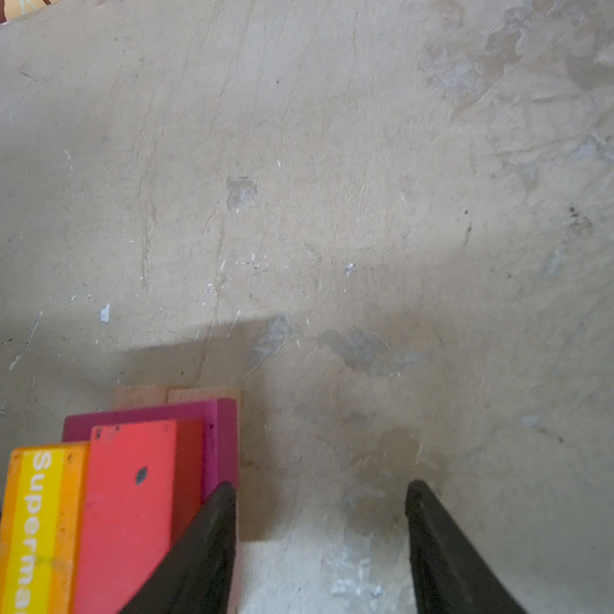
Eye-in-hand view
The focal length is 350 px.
Forward gap along the gripper's axis between gripper tips and the red block at [144, 459]?
0.7 cm from the fingertips.
Please report the distance between the lens and the orange block at [45, 478].
I'd say 10.2 cm.
What's the left-right and up-down distance between where the gripper is pointing and the red block at [144, 459]?
4.8 cm to the left and 0.8 cm up in the tool frame.
Verify: TCP axis passes within 5 cm of the orange block at [45, 478]. True or false?
False
